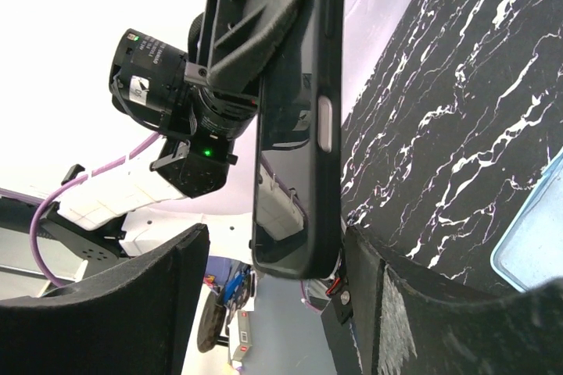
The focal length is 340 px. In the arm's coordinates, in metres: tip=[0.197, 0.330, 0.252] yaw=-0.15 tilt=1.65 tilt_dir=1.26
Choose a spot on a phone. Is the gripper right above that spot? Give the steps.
Phone: at (298, 233)
Where the gripper would land: (275, 231)
Offset right in the image: about 0.020 m
Offset up in the image: about -0.018 m
Image right, in the arm's axes = (cos(yaw), sin(yaw)) = (cos(-0.15), sin(-0.15)) = (0.989, -0.149)
Image up, in the arm's axes = (-sin(yaw), cos(yaw)) = (0.149, 0.989)
Move = offset right * image right + offset up * image up = 0.020 * (0.989, -0.149) + (-0.018) * (0.149, 0.989) = (0.017, -0.021) m
Target = tip + move = (0.197, 0.330) + (0.017, -0.021) = (0.214, 0.309) m
Length of the move = sqrt(0.017^2 + (-0.021)^2) = 0.027 m
Lined up (within 0.02 m)? 0.027 >= 0.02, so no
